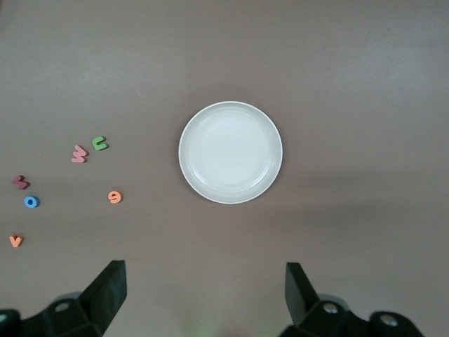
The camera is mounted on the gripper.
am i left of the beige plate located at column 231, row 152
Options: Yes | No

Yes

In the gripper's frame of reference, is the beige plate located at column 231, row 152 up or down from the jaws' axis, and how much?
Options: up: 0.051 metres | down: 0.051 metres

up: 0.051 metres

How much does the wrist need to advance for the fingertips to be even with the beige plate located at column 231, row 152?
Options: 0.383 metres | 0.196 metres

0.383 metres

